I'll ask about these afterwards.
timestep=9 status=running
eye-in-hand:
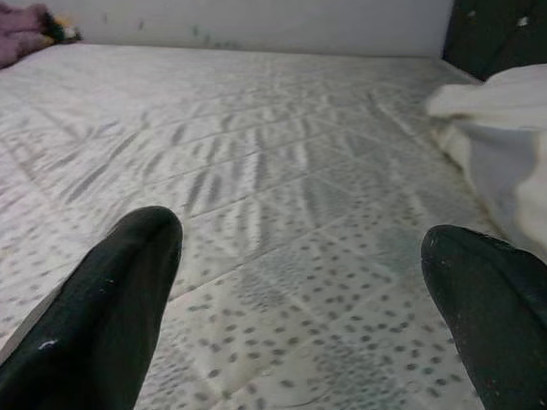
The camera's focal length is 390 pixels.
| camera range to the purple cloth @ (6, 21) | 49 in. |
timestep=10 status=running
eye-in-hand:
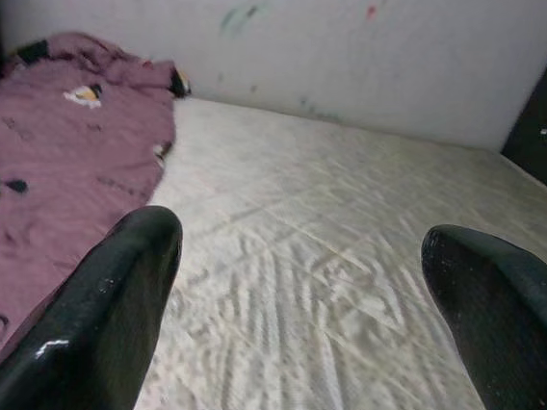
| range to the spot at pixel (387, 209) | 37 in. |
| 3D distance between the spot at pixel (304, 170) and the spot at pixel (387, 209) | 9 in. |
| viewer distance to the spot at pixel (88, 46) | 46 in. |
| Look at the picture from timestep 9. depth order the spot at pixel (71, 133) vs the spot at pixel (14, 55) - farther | The spot at pixel (14, 55). |
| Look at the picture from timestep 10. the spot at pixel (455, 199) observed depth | 42 in. |
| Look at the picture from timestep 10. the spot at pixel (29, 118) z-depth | 34 in. |
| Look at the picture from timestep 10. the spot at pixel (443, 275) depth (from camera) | 4 in. |
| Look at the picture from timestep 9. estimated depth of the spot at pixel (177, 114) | 29 in. |
